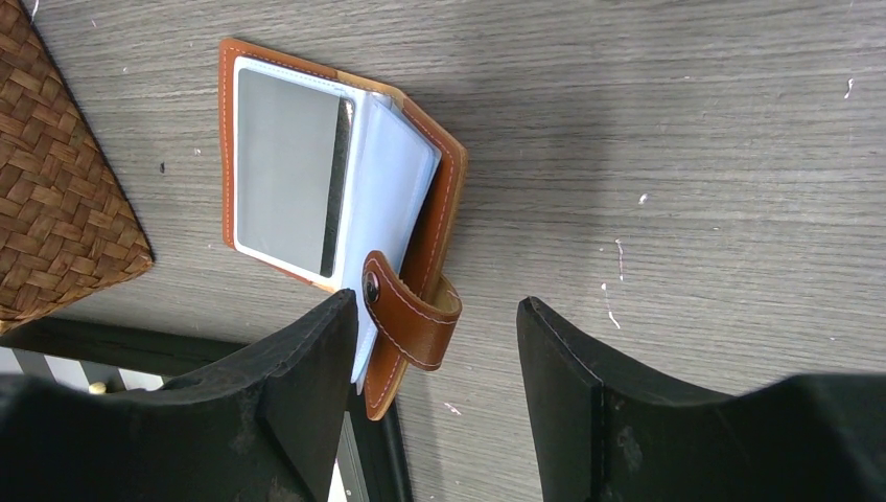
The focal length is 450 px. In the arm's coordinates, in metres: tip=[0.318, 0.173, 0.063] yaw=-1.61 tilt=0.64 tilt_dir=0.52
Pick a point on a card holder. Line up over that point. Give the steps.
Card holder: at (414, 302)
Where the gripper would land: (436, 303)
Error right in the picture ≈ 0.000 m
Error up in the picture ≈ 0.008 m
Picture right, in the arm's axes = (cos(yaw), sin(yaw)) = (cos(-1.61), sin(-1.61)) = (-0.039, -0.999)
Picture up, in the arm's axes = (-sin(yaw), cos(yaw)) = (0.999, -0.039)
Move = error right · picture right + error up · picture up = 0.000 · (-0.039, -0.999) + 0.008 · (0.999, -0.039) = (0.008, 0.000) m
Goal = tip + move = (0.318, 0.173) + (0.008, 0.000) = (0.326, 0.173) m
Distance to move = √(0.008² + 0.000²) = 0.008 m
Lined up already (within 0.02 m)? 0.008 < 0.02, so yes
